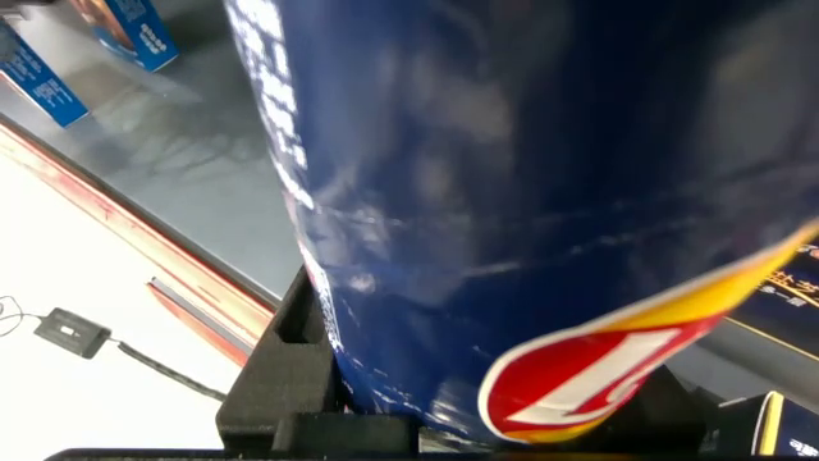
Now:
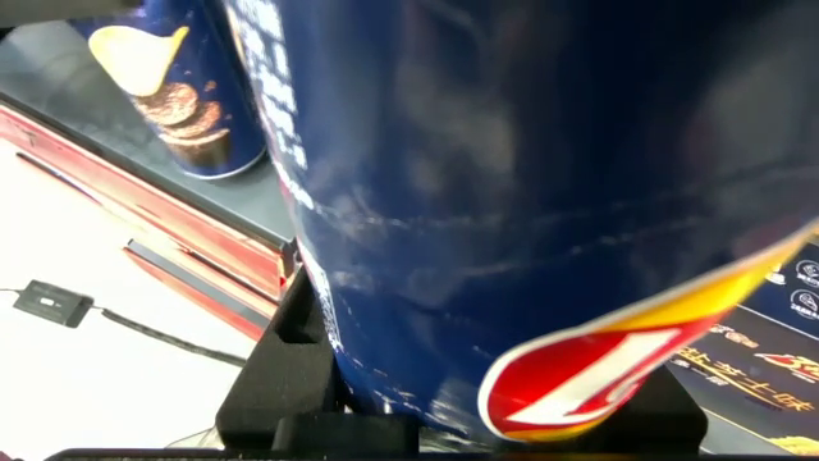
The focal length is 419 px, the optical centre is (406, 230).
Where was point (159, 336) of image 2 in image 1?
[171, 374]
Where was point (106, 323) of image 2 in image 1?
[121, 356]
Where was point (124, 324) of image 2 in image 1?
[138, 359]
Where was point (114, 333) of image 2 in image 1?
[127, 367]
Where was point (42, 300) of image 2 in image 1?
[63, 328]
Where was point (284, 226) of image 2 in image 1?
hidden
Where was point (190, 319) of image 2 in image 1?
[203, 360]
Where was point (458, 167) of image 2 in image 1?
on the gripper
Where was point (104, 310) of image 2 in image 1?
[120, 343]
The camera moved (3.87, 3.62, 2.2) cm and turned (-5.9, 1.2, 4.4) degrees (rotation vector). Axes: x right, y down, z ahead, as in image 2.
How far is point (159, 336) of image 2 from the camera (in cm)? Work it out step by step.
Match in image 1: (171, 374)
Lens distortion: small
Corrected for the turn = (171, 374) rotated by (5.9, -1.2, -4.4) degrees = (177, 346)
Parallax in x = 177 − 159 = 18 px
Pixels from centre = 177 − 406 = -229 px
Depth = (focal length × move right − pixels from centre × move ahead) / parallax = (419 × 3.87 − (-229) × 2.2) / 18 = (1621.53 − (-503.8)) / 18 = 2125.33 / 18 = 118.1 cm
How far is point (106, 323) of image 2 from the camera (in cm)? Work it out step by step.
Match in image 1: (121, 356)
Lens distortion: small
Corrected for the turn = (121, 356) rotated by (5.9, -1.2, -4.4) degrees = (125, 333)
Parallax in x = 125 − 106 = 19 px
Pixels from centre = 125 − 406 = -281 px
Depth = (focal length × move right − pixels from centre × move ahead) / parallax = (419 × 3.87 − (-281) × 2.2) / 19 = (1621.53 − (-618.2)) / 19 = 2239.73 / 19 = 117.9 cm
